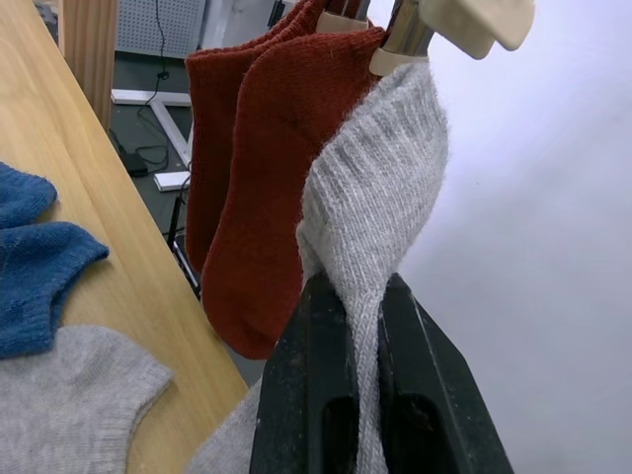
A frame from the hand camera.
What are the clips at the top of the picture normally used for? They are used to grip light items so they can hang.
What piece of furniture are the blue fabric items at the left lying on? Table
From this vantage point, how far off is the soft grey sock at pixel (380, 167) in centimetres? 7.3 centimeters
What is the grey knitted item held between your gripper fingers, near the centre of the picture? Sock
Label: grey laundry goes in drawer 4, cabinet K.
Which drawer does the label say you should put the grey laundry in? Drawer 4
